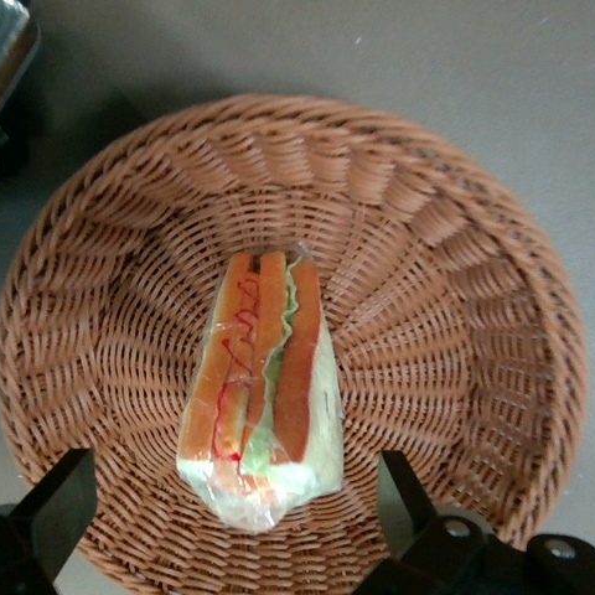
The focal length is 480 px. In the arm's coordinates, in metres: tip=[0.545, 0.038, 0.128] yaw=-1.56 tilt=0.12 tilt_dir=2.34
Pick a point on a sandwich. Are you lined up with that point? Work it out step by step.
Sandwich: at (260, 386)
Going straight down, the gripper lands at: (240, 457)
Gap right in the picture ~ 0.005 m
Gap up in the picture ~ 0.018 m
Picture right, in the arm's axes = (cos(yaw), sin(yaw)) = (cos(-1.56), sin(-1.56)) = (0.011, -1.000)
Picture up, in the arm's axes = (-sin(yaw), cos(yaw)) = (1.000, 0.011)
Move = gap right * picture right + gap up * picture up = 0.005 * (0.011, -1.000) + 0.018 * (1.000, 0.011) = (0.018, -0.005) m
Goal = tip + move = (0.545, 0.038) + (0.018, -0.005) = (0.563, 0.033) m
Distance to move = sqrt(0.018**2 + (-0.005)**2) = 0.019 m
Lined up (within 0.02 m)? 0.019 < 0.02, so yes
